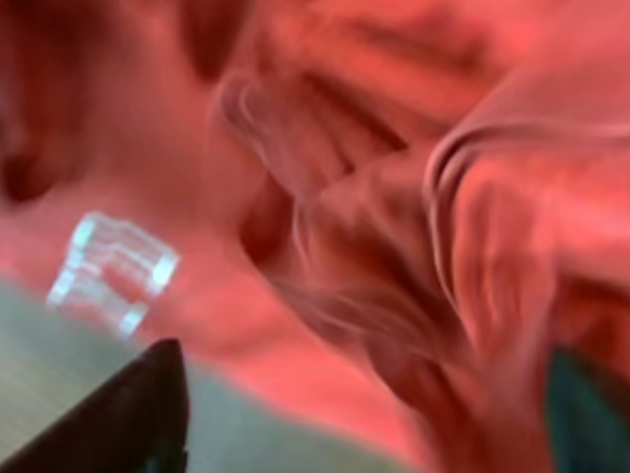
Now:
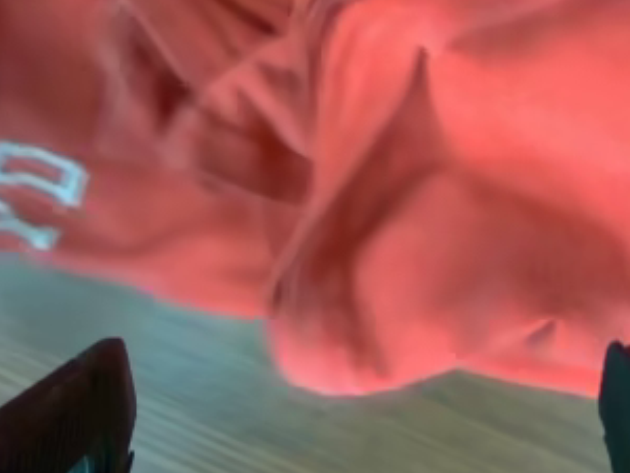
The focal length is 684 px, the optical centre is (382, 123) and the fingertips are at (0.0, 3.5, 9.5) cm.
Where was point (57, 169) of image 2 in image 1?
[150, 248]
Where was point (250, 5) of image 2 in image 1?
[370, 109]
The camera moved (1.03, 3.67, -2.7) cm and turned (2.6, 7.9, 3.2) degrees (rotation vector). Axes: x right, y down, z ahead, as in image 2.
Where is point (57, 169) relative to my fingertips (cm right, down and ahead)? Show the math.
Match in image 1: (150, 248)
Lens distortion: small
With the camera's turn undone = (150, 248) rotated by (-2.6, -7.9, -3.2) degrees = (45, 305)
Disparity in y = 305 - 169 = 136 px
Pixels from centre = 305 - 123 = 182 px
Depth = (focal length × move down - pixels from centre × move ahead) / disparity = (684 × 3.67 - 182 × (-2.7)) / 136 = (2510.28 - (-491.4)) / 136 = 3001.68 / 136 = 22.1 cm
Right of the camera = (x - centre x) × depth / focal length = (57 - 382) × 22.1 / 684 = -10.5 cm
Down from the camera = (y - centre y) × depth / focal length = (169 - 123) × 22.1 / 684 = 1.5 cm
Offset = (right, down, depth) - fingertips = (-10.5, 1.5, 22.1) - (0.0, 3.5, 9.5) = (-10.5, -2.0, 12.6) cm
Between the fingers? no
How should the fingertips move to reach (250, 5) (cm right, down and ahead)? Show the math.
Match in image 1: (370, 109)
Lens distortion: small
With the camera's turn undone = (370, 109) rotated by (-2.6, -7.9, -3.2) degrees = (275, 143)
Disparity in y = 143 - 5 = 138 px
Pixels from centre = 143 - 123 = 20 px
Depth = (focal length × move down - pixels from centre × move ahead) / disparity = (684 × 3.67 - 20 × (-2.7)) / 138 = (2510.28 - (-54)) / 138 = 2564.28 / 138 = 18.6 cm
Right of the camera = (x - centre x) × depth / focal length = (250 - 382) × 18.6 / 684 = -3.6 cm
Down from the camera = (y - centre y) × depth / focal length = (5 - 123) × 18.6 / 684 = -3.2 cm
Offset = (right, down, depth) - fingertips = (-3.6, -3.2, 18.6) - (0.0, 3.5, 9.5) = (-3.6, -6.7, 9.1) cm
Between the fingers? no
